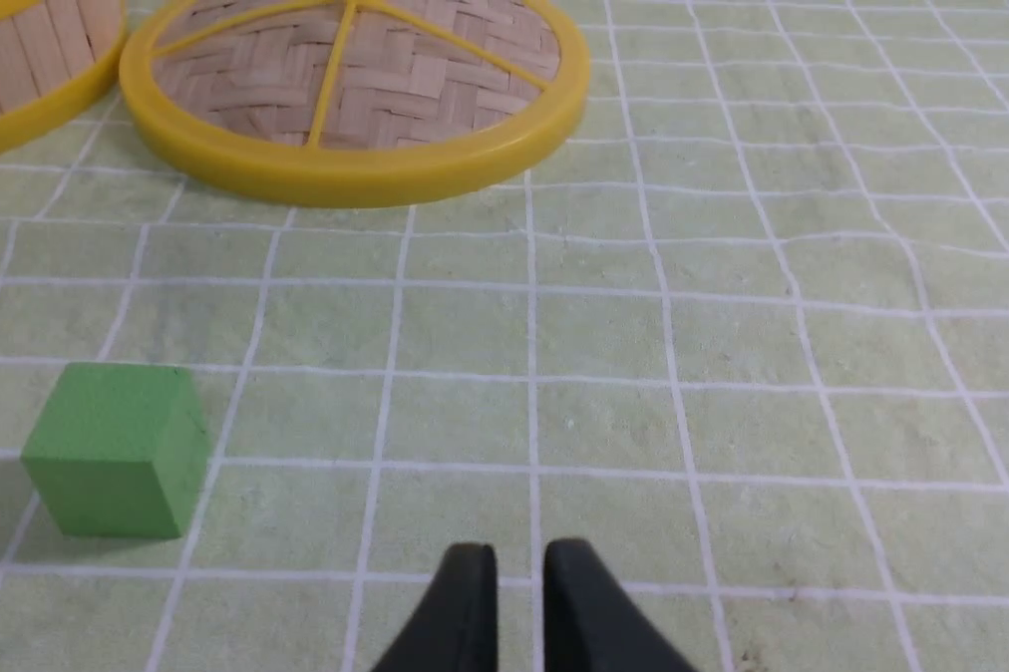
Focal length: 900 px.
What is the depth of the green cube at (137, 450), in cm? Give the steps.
Physical size ≈ 5.2 cm
Edge pixels: (24, 447), (209, 453)
Size in pixels = √((209 - 24)² + (453 - 447)²) = 185 px
Depth = focal length × physical size / size in pixels = 900 × 5.2 / 185 = 25.3 cm
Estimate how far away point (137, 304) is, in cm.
32.9
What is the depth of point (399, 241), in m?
0.36
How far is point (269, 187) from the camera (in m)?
0.37
